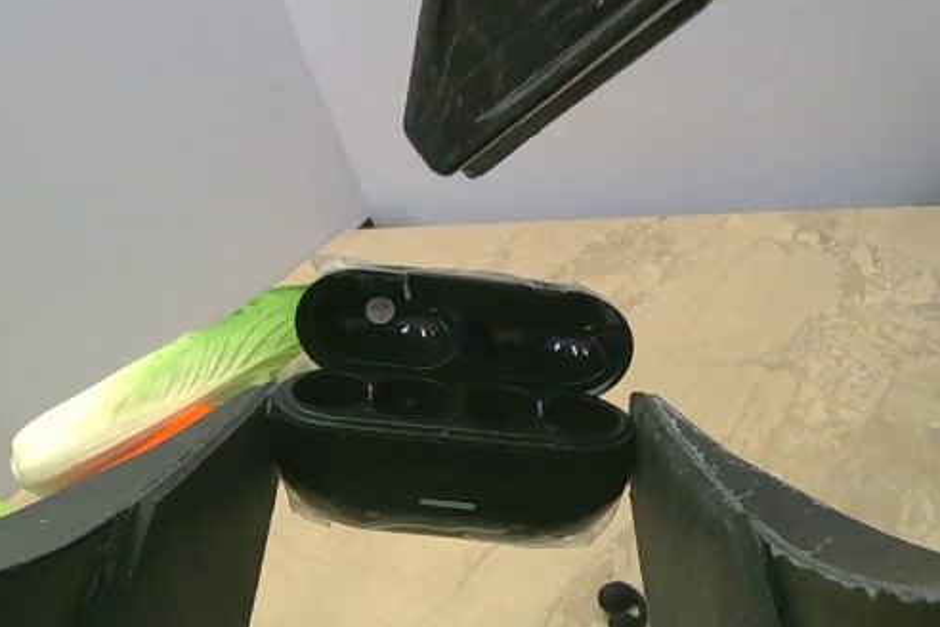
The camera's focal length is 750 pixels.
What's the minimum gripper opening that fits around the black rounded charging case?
About 6.4 cm.
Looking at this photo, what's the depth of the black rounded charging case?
13.1 cm from the camera.
